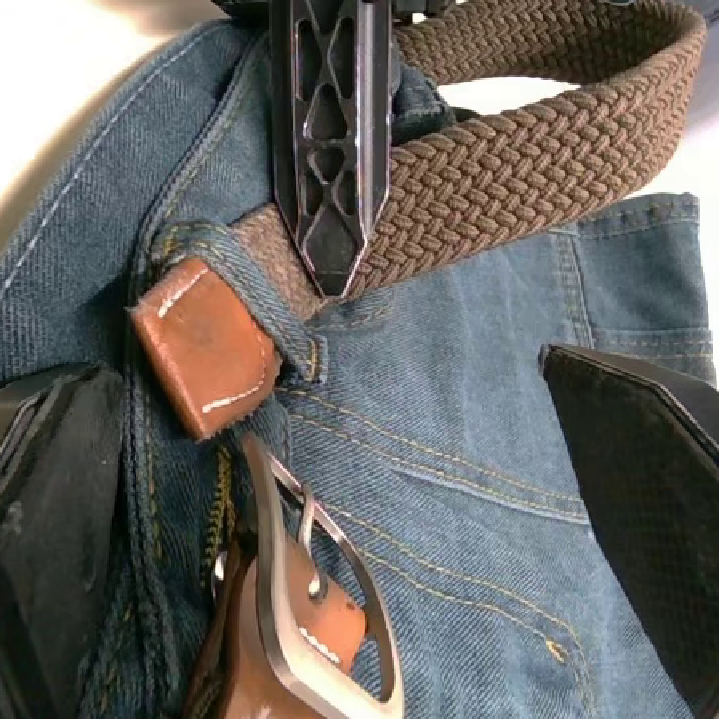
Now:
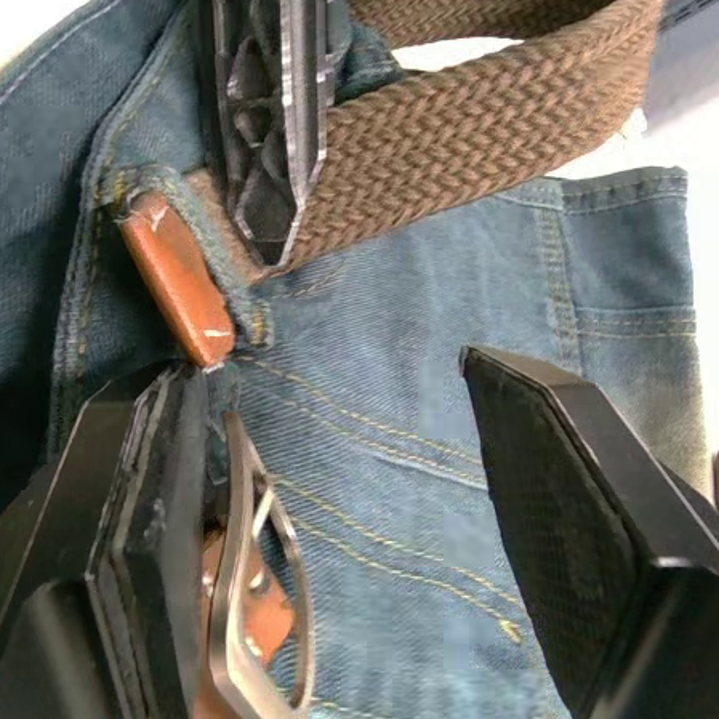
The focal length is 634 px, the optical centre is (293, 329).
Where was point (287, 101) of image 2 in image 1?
[359, 142]
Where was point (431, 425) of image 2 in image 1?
[471, 447]
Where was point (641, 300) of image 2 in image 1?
[657, 322]
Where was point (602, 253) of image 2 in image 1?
[617, 277]
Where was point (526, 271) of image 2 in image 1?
[544, 294]
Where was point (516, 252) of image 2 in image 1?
[535, 275]
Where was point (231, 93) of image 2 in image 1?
[306, 134]
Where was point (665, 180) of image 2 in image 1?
[677, 206]
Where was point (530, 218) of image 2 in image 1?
[547, 243]
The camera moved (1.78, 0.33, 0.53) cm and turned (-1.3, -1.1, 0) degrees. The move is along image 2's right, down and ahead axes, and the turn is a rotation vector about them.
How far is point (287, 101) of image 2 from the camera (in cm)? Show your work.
Match in image 1: (359, 142)
Lens distortion: small
Without the rotation = (359, 142) rotated by (1.3, 1.1, 0) degrees = (372, 126)
Shift in x = 372 - 287 = 85 px
Pixels from centre = 372 - 293 = 79 px
Depth = (focal length * move right - pixels from centre * move ahead) / shift = (634 * 1.78 - 79 * 0.53) / 85 = (1128.52 - 41.87) / 85 = 1086.65 / 85 = 12.8 cm
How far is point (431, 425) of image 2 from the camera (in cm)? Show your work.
Match in image 1: (471, 447)
Lens distortion: small
Without the rotation = (471, 447) rotated by (1.3, 1.1, 0) degrees = (483, 433)
Shift in x = 483 - 431 = 52 px
Pixels from centre = 483 - 293 = 190 px
Depth = (focal length * move right - pixels from centre * move ahead) / shift = (634 * 1.78 - 190 * 0.53) / 52 = (1128.52 - 100.7) / 52 = 1027.82 / 52 = 19.8 cm
